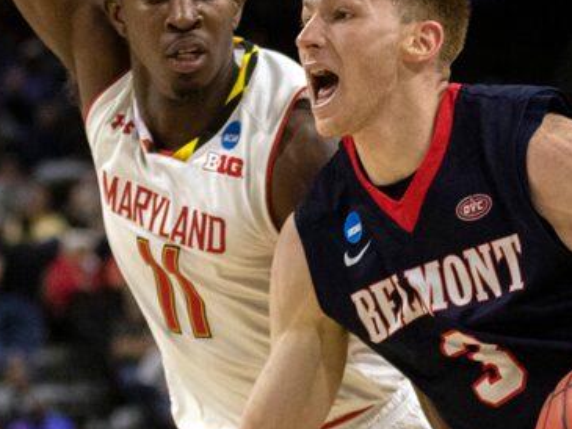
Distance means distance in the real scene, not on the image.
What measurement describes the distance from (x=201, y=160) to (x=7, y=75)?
46.8 ft

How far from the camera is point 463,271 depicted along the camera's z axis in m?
4.05

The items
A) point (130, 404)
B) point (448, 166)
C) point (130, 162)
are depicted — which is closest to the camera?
point (448, 166)

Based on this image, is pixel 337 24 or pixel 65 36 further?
pixel 65 36

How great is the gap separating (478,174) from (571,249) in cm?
26

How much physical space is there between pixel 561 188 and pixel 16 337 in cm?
1266

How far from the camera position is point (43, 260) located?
16.3m

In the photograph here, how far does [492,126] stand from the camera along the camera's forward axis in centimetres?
411

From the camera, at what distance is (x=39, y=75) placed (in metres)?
18.8

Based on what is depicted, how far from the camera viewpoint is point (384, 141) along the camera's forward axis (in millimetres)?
4198

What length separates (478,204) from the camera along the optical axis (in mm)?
4050

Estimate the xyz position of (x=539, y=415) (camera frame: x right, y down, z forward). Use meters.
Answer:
(0.50, 0.40, 3.94)

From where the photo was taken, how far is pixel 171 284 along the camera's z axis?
4.78 meters

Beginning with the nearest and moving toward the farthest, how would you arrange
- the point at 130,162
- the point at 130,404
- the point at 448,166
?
the point at 448,166
the point at 130,162
the point at 130,404

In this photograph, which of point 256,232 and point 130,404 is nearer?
point 256,232

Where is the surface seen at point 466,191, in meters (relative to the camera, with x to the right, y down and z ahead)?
(0.37, -0.05, 4.07)

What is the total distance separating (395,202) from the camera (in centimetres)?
416

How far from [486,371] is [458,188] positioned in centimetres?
38

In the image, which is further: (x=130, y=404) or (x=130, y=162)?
(x=130, y=404)

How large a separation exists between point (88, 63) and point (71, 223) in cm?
1178

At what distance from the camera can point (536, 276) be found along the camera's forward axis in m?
3.98

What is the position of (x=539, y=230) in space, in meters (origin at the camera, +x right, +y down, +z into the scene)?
(0.50, 0.03, 3.95)

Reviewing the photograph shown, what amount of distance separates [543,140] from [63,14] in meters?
1.62
